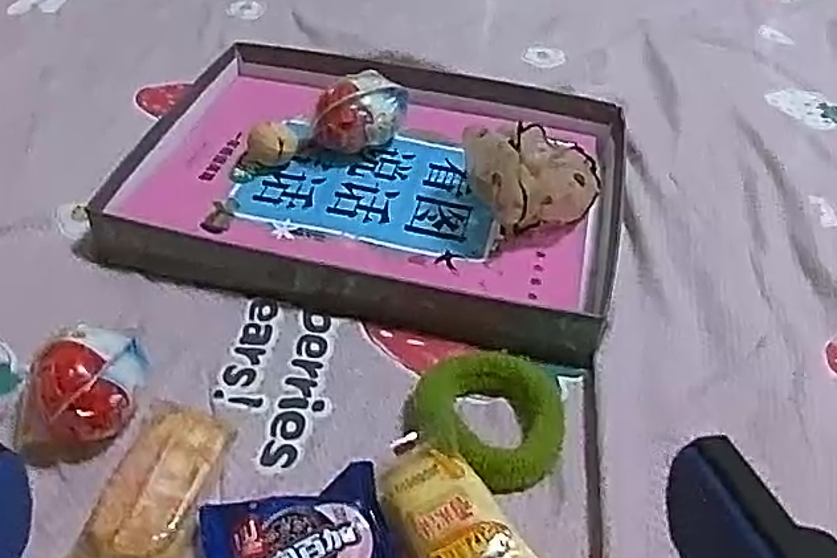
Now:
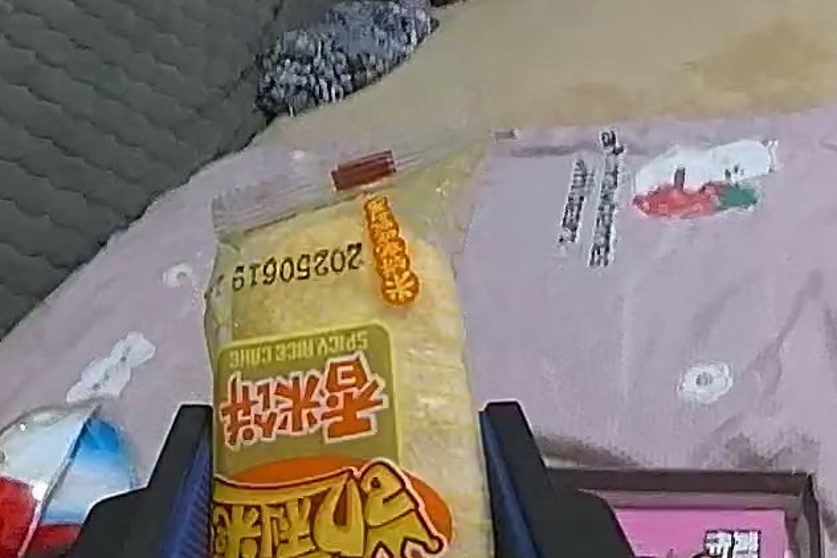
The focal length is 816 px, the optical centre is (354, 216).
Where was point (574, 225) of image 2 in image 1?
out of view
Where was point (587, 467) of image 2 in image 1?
[450, 79]
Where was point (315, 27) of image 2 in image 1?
out of view
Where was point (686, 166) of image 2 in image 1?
out of view
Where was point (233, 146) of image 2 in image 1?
out of view
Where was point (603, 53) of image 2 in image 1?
out of view
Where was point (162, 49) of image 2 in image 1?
out of view
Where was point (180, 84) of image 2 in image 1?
out of view
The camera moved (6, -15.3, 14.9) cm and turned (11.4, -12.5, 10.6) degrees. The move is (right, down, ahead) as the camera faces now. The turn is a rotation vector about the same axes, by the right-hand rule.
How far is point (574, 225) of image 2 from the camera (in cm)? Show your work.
Match in image 1: out of view, so can't triangulate
Depth by eye ≈ 71.2 cm
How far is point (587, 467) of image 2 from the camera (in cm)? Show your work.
Match in image 1: (450, 79)
Lens distortion: too large to triangulate
Depth by eye ≈ 44.3 cm
